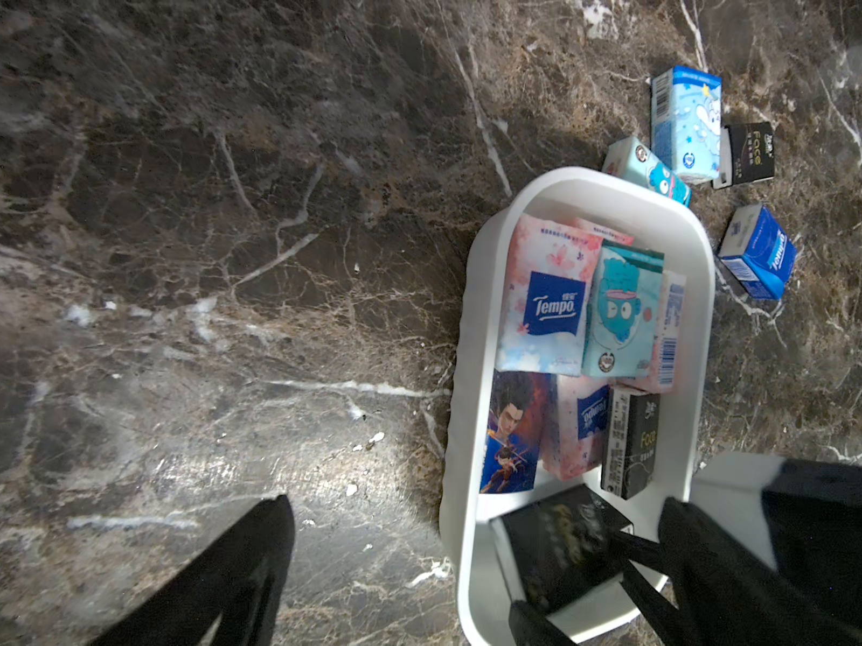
Against the blue Tempo pack seen at 757,250, in depth from the camera, the light-blue cartoon pack seen at 628,274 is closer.
As viewed by the camera, the gripper fingers sit, relative to the blue Tempo pack seen at 757,250, on the left.
Sideways direction for the light-blue cartoon pack seen at 628,274 to reach alignment with the gripper, in image terms: left.
